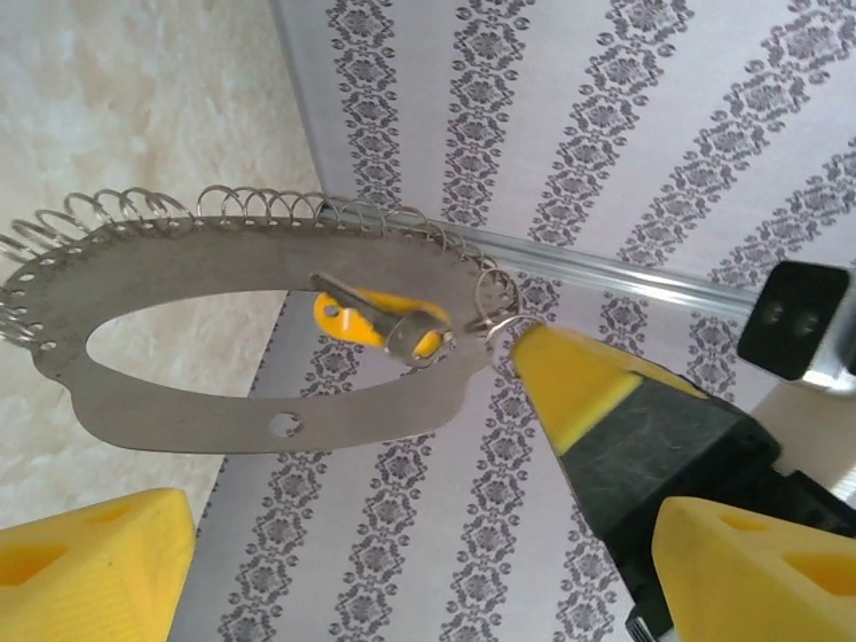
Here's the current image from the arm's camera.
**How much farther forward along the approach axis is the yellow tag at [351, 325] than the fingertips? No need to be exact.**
Along the gripper's pointing direction, the yellow tag at [351, 325] lies ahead of the fingertips by 10cm.

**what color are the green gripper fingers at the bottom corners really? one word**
Yellow

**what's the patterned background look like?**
pale grey with dark ornate stripes

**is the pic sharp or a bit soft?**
It's a bit soft and grainy, with some blur on the closer parts.

